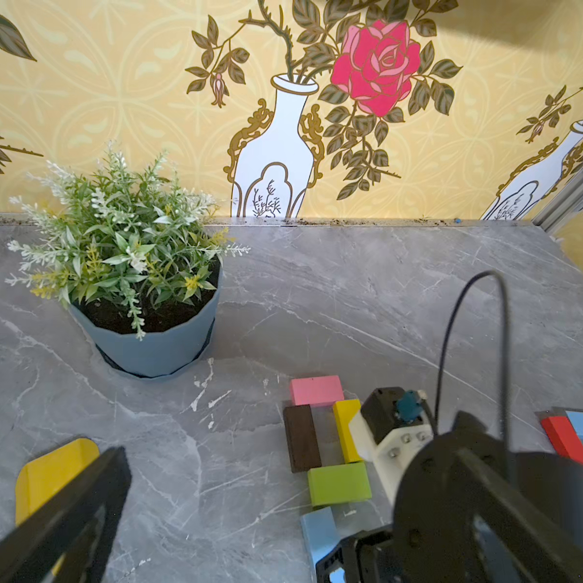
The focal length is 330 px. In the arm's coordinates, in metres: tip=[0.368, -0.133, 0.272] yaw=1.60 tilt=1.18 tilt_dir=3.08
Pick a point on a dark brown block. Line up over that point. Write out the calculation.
Dark brown block: at (299, 421)
Spot straight below the gripper: (220, 540)
Offset right in the image ≈ 0.073 m
Offset up in the image ≈ 0.096 m
Image right, in the arm's axes = (cos(yaw), sin(yaw)) = (cos(1.60), sin(1.60)) = (-0.029, 1.000)
Image up, in the arm's axes = (-sin(yaw), cos(yaw)) = (-1.000, -0.029)
Move = offset right × image right + offset up × image up = 0.073 × (-0.029, 1.000) + 0.096 × (-1.000, -0.029) = (-0.098, 0.070) m
New position = tip + move = (0.368, -0.133) + (-0.098, 0.070) = (0.270, -0.063) m
Length of the move = √((-0.098)² + 0.070²) = 0.120 m
Lined up already (within 0.02 m)? 0.120 ≥ 0.02, so no
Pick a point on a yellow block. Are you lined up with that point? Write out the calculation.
Yellow block: at (344, 407)
Spot straight below the gripper: (220, 540)
Offset right in the image ≈ 0.126 m
Offset up in the image ≈ 0.114 m
Image right, in the arm's axes = (cos(yaw), sin(yaw)) = (cos(1.60), sin(1.60)) = (-0.029, 1.000)
Image up, in the arm's axes = (-sin(yaw), cos(yaw)) = (-1.000, -0.029)
Move = offset right × image right + offset up × image up = 0.126 × (-0.029, 1.000) + 0.114 × (-1.000, -0.029) = (-0.118, 0.123) m
New position = tip + move = (0.368, -0.133) + (-0.118, 0.123) = (0.250, -0.010) m
Length of the move = √((-0.118)² + 0.123²) = 0.170 m
Lined up (within 0.02 m)? 0.170 ≥ 0.02, so no
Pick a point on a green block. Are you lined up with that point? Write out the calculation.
Green block: at (338, 484)
Spot straight below the gripper: (220, 540)
Offset right in the image ≈ 0.110 m
Offset up in the image ≈ 0.042 m
Image right, in the arm's axes = (cos(yaw), sin(yaw)) = (cos(1.60), sin(1.60)) = (-0.029, 1.000)
Image up, in the arm's axes = (-sin(yaw), cos(yaw)) = (-1.000, -0.029)
Move = offset right × image right + offset up × image up = 0.110 × (-0.029, 1.000) + 0.042 × (-1.000, -0.029) = (-0.045, 0.109) m
New position = tip + move = (0.368, -0.133) + (-0.045, 0.109) = (0.323, -0.024) m
Length of the move = √((-0.045)² + 0.109²) = 0.118 m
Lined up (within 0.02 m)? 0.118 ≥ 0.02, so no
